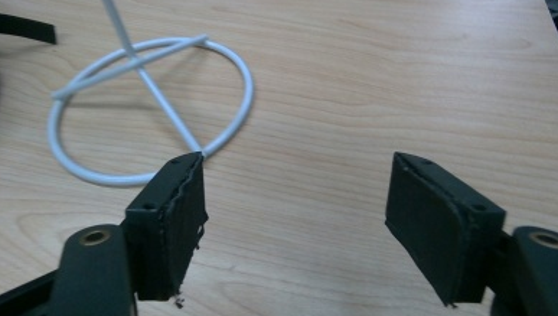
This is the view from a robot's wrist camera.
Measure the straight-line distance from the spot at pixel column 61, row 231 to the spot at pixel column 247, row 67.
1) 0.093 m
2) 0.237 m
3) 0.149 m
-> 3
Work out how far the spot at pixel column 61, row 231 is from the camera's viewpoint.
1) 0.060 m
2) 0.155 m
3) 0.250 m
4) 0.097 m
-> 2
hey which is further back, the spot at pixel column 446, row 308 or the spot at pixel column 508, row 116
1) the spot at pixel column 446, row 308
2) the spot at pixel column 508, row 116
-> 2
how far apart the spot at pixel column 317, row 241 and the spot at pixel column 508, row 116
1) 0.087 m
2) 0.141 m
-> 2
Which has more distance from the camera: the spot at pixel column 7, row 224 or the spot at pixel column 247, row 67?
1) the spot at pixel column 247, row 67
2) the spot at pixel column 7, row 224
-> 1
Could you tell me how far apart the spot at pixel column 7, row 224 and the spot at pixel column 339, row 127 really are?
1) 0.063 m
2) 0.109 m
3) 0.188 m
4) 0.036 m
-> 3
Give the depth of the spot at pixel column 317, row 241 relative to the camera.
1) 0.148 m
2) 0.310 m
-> 1
